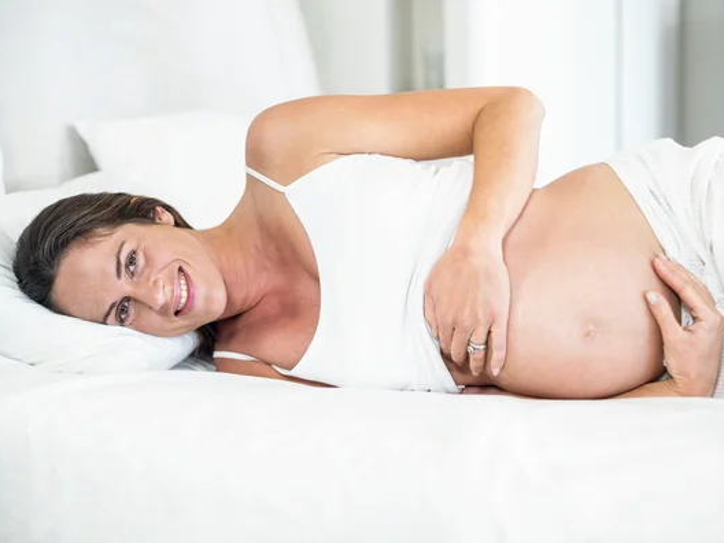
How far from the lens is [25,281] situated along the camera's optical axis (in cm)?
135

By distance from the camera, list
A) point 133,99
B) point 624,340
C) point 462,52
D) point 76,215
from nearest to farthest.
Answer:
1. point 624,340
2. point 76,215
3. point 133,99
4. point 462,52

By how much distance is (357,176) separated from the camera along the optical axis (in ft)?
4.13

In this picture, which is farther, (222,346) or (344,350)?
(222,346)

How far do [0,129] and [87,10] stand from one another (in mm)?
347

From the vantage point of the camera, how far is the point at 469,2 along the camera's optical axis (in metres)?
2.60

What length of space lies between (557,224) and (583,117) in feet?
6.38

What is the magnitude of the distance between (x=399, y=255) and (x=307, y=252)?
171mm

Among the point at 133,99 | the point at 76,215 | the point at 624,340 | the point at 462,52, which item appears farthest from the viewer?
the point at 462,52

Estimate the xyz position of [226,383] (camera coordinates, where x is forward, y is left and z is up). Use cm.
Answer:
(111, 17, -14)

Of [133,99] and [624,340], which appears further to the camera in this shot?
[133,99]

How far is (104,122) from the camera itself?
6.40 ft

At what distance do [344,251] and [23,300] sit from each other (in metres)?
0.50

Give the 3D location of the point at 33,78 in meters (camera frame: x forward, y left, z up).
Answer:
(1.91, 0.71, 0.42)

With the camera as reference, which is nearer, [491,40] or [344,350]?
[344,350]

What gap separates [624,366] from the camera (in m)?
1.11

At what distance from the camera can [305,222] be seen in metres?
1.28

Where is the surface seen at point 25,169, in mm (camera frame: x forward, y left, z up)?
(1903, 721, 219)

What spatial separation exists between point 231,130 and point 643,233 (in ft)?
3.87

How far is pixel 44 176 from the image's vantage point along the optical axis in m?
1.94

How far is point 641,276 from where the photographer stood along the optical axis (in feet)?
3.67

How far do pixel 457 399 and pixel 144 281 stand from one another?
55 centimetres

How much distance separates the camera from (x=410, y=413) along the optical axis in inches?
34.4
